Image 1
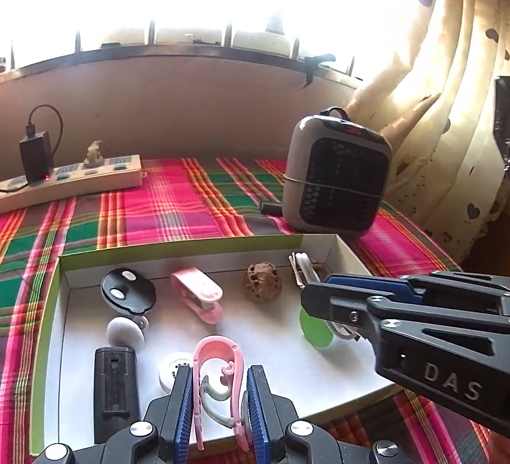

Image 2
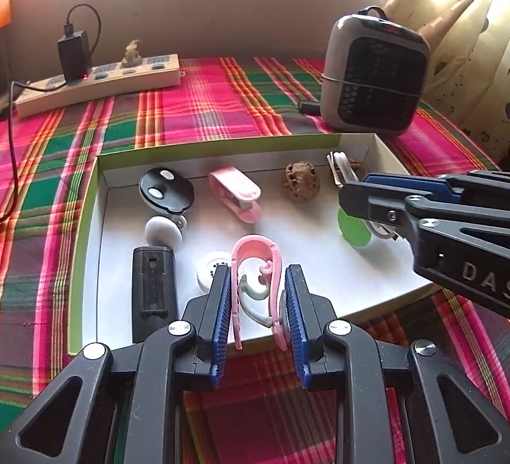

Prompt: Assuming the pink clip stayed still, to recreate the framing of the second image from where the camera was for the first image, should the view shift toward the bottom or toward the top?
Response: toward the bottom

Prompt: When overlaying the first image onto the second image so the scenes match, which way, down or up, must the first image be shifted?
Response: up

